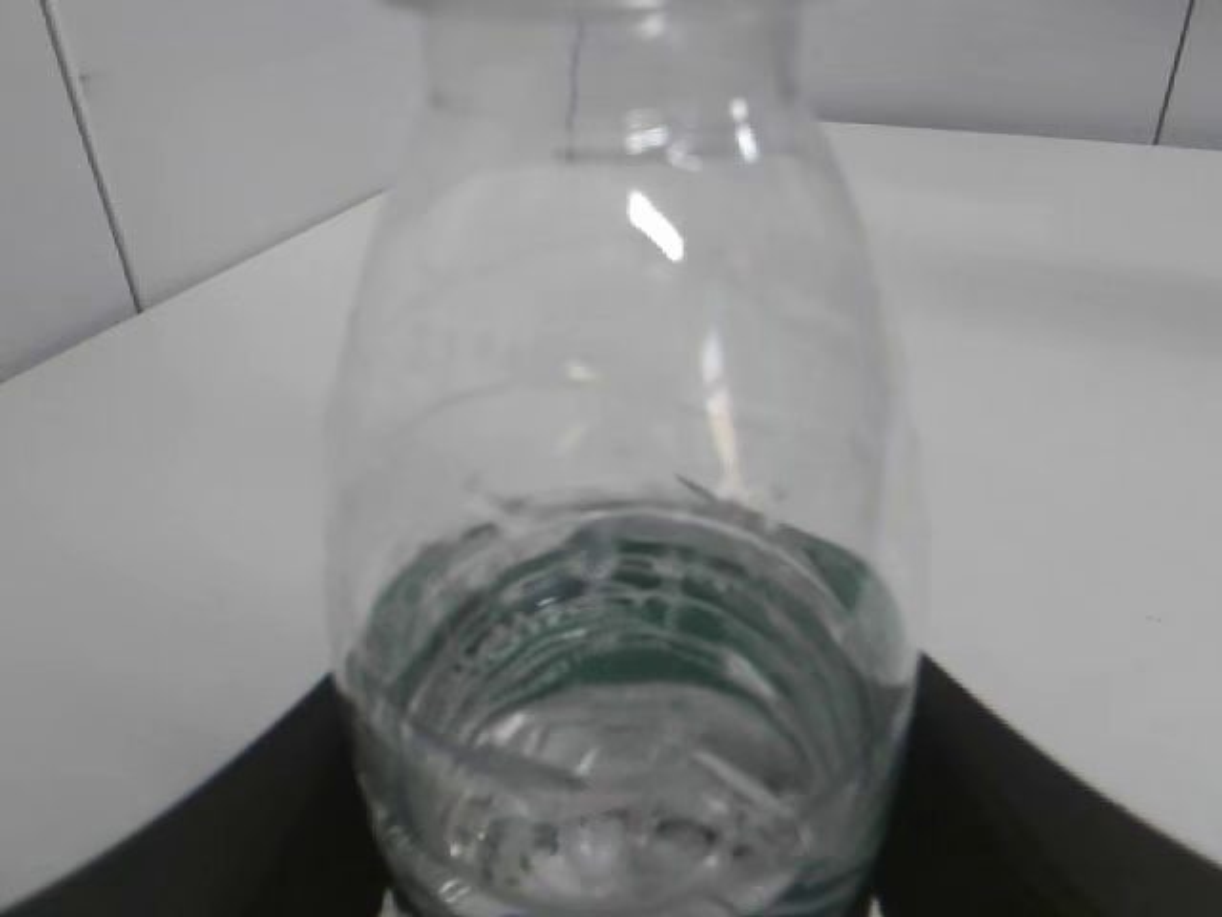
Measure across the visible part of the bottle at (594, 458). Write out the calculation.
Physical size ≈ 18.0 cm
Edge pixels: (331, 458), (909, 458)
Size in pixels = 909 − 331 = 578 px
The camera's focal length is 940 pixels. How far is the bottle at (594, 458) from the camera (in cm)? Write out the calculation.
Depth = focal length × physical size ÷ size in pixels = 940 × 18.0 ÷ 578 = 29.3 cm
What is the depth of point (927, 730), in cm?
9.3
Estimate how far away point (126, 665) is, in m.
0.229
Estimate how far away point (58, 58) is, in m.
0.353
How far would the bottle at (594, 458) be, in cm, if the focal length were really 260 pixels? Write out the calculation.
Depth = focal length × physical size ÷ size in pixels = 260 × 18.0 ÷ 578 = 8.1 cm
